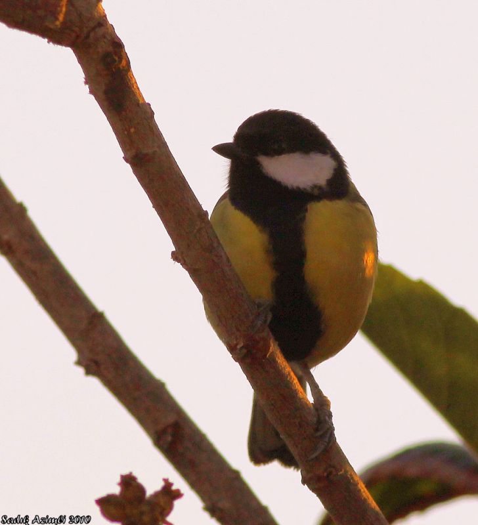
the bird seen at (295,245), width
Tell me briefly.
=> Maybe 4.9 cm.
